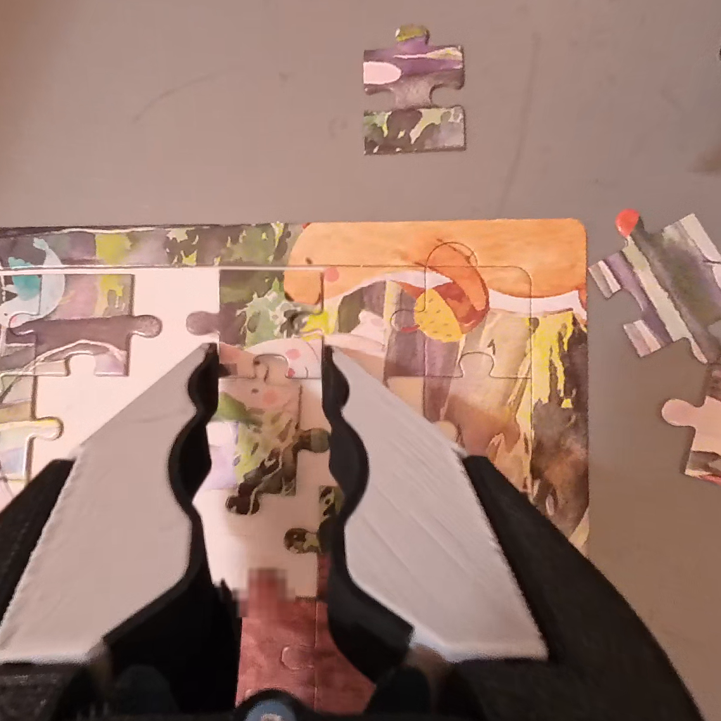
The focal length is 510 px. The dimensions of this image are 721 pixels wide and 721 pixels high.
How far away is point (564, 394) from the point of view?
0.536ft

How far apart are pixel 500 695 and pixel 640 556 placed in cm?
11.8

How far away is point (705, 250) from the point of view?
17.2 centimetres

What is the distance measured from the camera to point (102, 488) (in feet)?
0.258

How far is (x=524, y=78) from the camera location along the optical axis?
0.585 ft

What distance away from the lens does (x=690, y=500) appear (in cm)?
16.1

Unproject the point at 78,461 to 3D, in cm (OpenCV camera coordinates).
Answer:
(-5.1, 1.9, 8.4)

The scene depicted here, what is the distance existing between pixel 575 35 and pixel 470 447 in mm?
132

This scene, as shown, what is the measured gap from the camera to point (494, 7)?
0.182 meters

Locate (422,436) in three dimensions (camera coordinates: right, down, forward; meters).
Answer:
(0.011, 0.016, 0.102)

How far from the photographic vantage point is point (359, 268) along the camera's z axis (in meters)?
0.166

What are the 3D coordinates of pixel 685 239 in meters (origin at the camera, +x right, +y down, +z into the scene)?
(0.093, -0.034, 0.172)

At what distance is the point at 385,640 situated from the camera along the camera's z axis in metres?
0.068

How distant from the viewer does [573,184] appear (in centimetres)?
17.4
